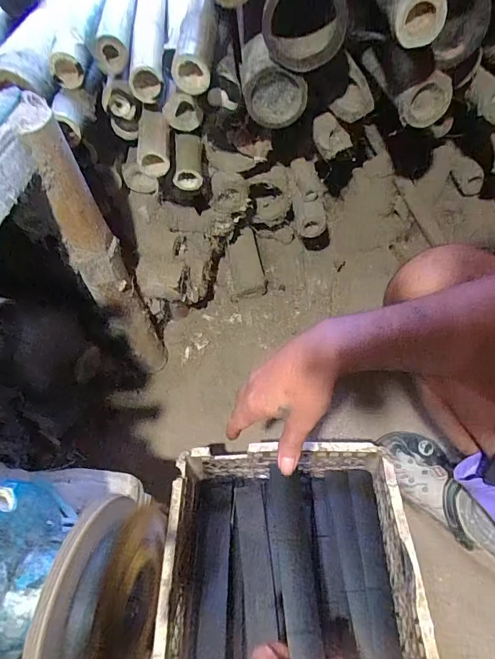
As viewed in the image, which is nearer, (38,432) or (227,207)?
(38,432)

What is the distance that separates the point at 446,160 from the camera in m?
0.95

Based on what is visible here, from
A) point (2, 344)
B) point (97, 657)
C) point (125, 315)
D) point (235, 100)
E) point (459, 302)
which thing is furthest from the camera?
point (125, 315)

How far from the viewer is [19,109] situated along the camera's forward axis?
18.26 inches

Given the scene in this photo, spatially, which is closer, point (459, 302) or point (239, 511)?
point (459, 302)

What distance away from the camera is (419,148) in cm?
90.9

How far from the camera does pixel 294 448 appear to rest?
1.240 ft

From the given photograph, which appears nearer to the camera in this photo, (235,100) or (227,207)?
(235,100)

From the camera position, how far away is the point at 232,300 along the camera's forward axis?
35.76 inches

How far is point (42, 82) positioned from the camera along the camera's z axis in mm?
537

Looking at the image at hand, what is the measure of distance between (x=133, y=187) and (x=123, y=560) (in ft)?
2.01

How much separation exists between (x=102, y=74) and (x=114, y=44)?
5.0cm

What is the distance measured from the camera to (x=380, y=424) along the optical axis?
732mm

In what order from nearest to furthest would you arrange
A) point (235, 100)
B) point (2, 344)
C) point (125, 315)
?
point (235, 100) < point (2, 344) < point (125, 315)

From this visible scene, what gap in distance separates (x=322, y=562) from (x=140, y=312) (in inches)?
19.18

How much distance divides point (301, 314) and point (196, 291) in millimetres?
245

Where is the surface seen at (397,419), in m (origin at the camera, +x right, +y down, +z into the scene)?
(0.272, 0.163, 0.730)

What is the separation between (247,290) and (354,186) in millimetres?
370

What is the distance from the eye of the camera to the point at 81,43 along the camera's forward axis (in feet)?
1.81

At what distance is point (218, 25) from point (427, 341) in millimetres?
516

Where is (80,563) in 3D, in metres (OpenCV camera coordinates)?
(-0.113, 0.158, 0.272)

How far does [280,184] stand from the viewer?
803mm

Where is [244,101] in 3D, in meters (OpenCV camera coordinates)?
(-0.005, -0.326, 0.575)
